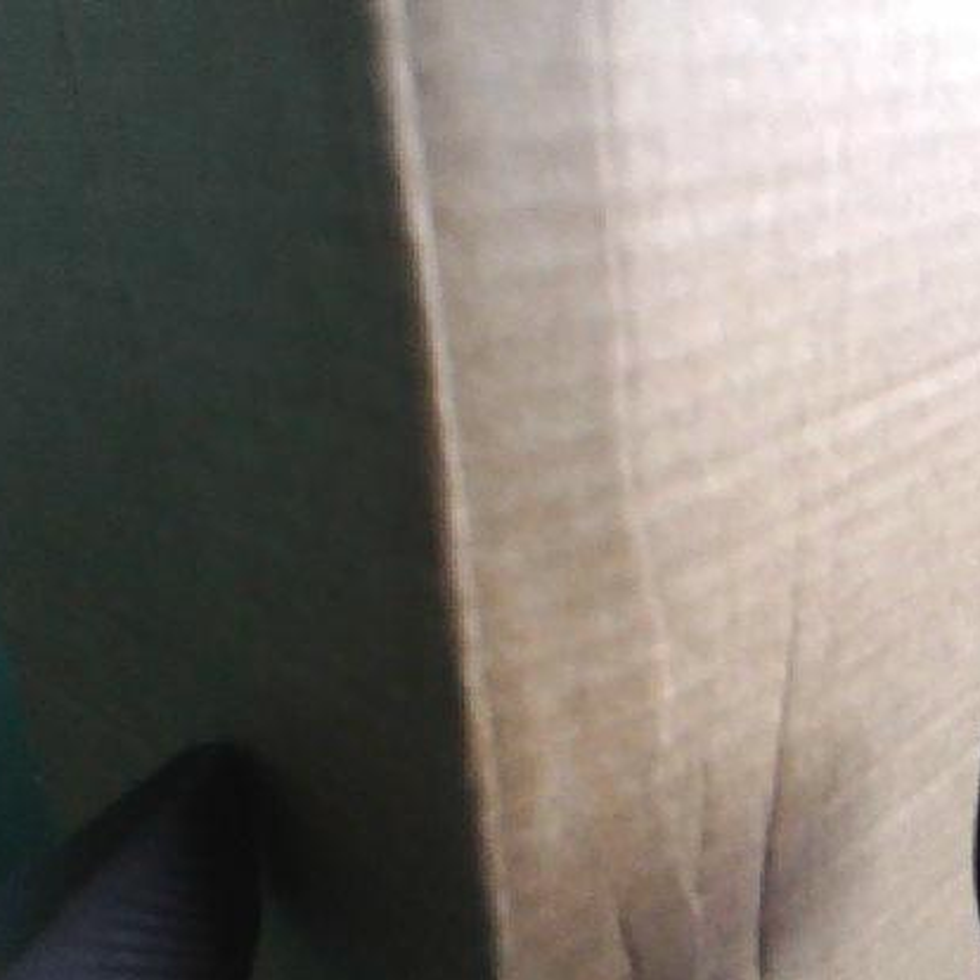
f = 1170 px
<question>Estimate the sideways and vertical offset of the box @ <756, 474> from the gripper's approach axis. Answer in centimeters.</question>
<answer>It's 1.3 cm to the right and 3.5 cm up in the gripper's frame.</answer>
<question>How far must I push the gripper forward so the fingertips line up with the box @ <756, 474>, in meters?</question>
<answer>0.006 m ahead.</answer>
